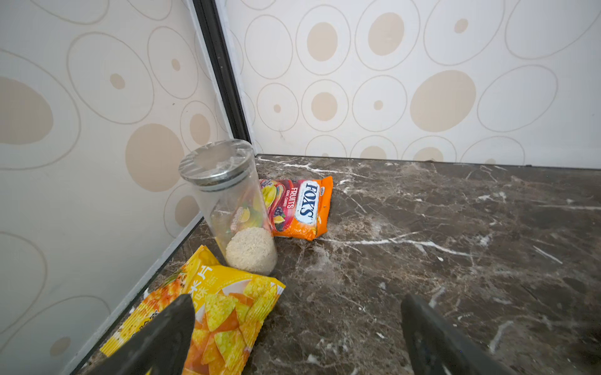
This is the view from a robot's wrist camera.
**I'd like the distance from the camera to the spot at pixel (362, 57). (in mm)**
390 millimeters

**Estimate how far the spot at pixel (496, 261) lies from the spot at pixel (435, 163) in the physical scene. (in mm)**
211 millimeters

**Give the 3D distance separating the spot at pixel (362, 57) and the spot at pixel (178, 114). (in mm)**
353 millimeters

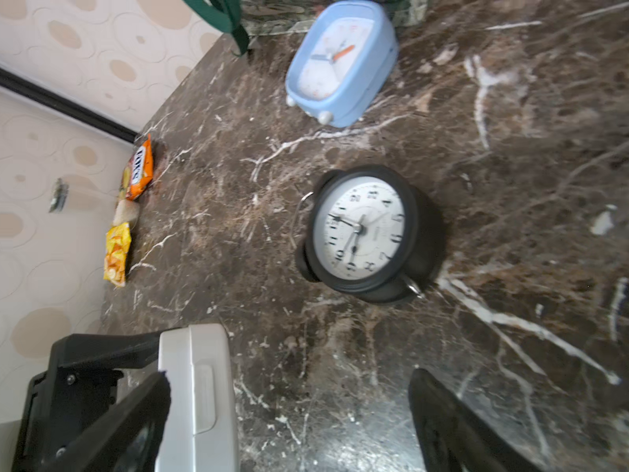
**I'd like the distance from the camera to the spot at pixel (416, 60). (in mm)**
228 millimeters

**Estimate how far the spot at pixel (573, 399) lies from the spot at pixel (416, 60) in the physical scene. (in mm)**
230 millimeters

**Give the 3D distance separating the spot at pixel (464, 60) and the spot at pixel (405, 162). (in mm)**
77 millimeters

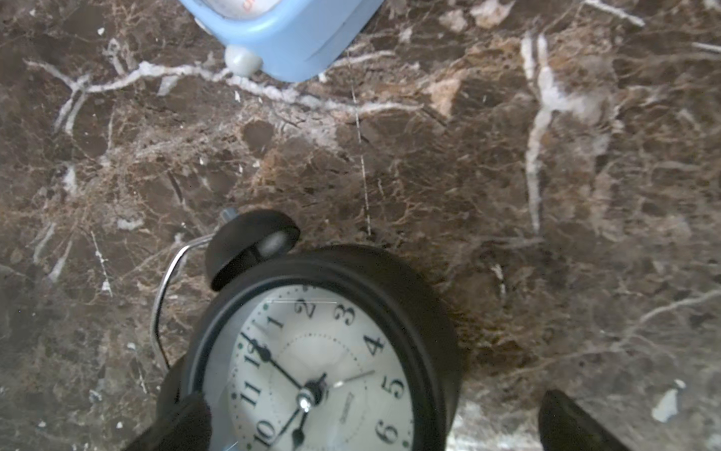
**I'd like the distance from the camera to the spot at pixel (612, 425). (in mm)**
115 millimeters

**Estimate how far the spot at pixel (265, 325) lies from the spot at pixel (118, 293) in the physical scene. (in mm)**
114 millimeters

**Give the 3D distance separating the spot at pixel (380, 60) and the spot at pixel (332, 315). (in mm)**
101 millimeters

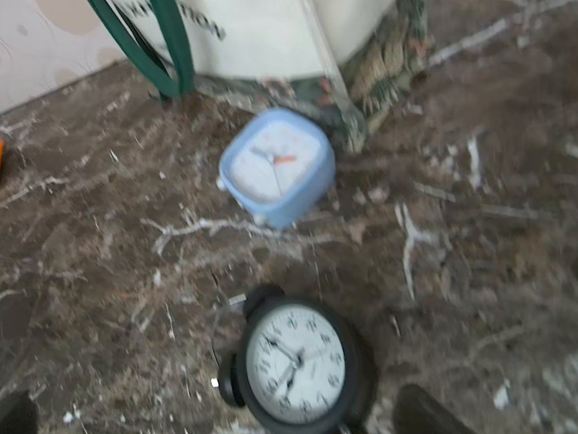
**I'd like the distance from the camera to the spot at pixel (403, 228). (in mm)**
310 millimeters

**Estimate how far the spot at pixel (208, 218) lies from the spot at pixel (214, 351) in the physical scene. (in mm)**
122 millimeters

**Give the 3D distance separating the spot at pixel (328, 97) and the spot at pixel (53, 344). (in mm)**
366 millimeters

